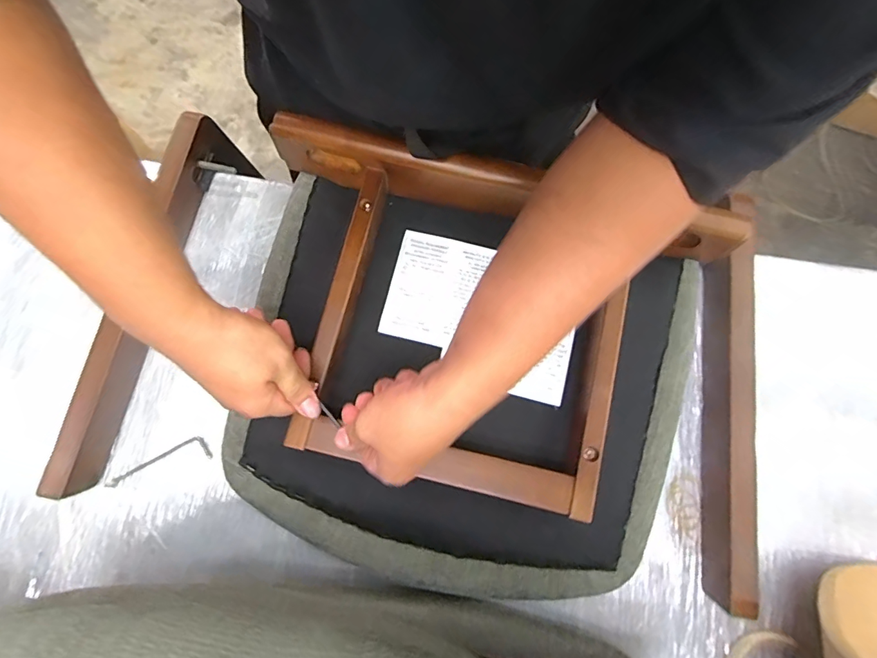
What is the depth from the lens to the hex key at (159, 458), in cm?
48.9
